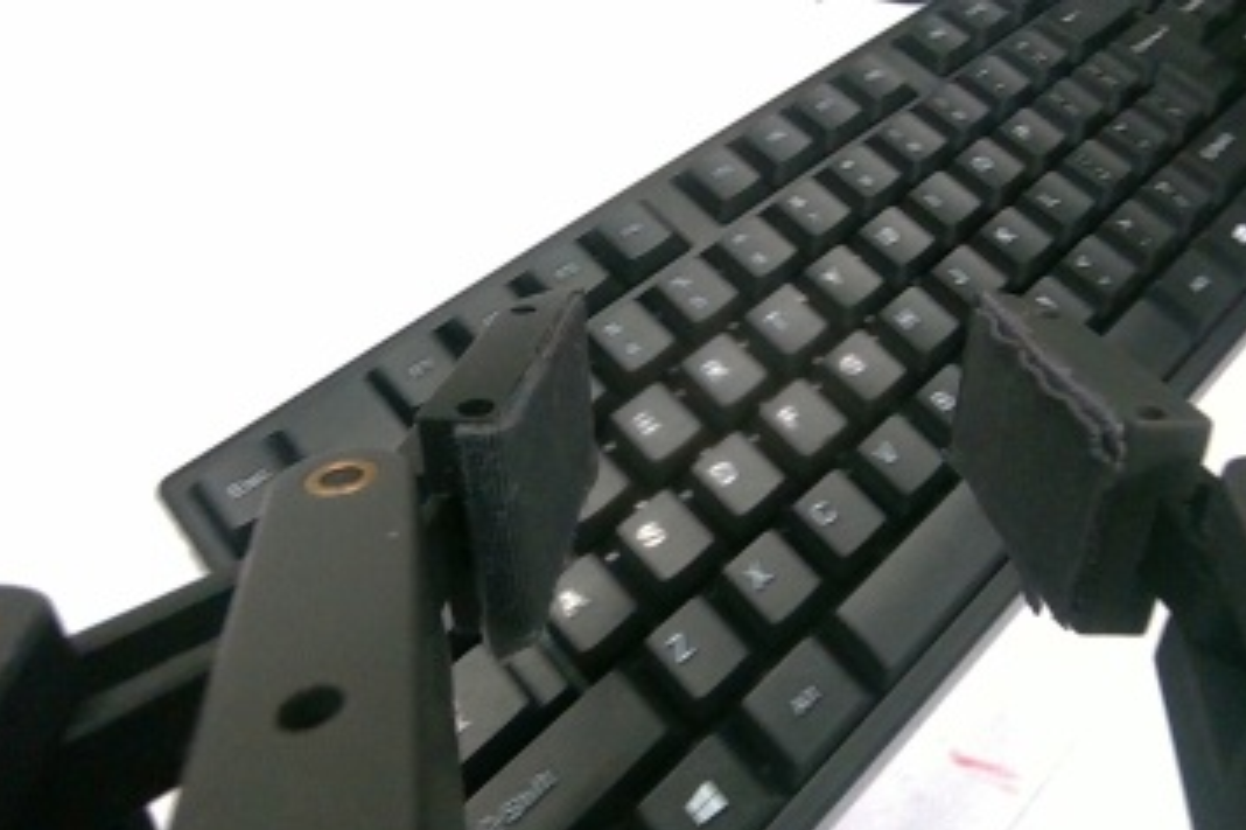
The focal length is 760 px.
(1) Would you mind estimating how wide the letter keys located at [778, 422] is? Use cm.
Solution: Somewhere near 1.5 cm.
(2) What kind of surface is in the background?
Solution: A plain white surface
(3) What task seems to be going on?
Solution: The gripper seems to be reaching toward a keyboard, perhaps to press or grasp something on it.
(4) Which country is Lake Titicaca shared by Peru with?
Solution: Bolivia
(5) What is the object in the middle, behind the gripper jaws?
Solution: It is a black computer keyboard.
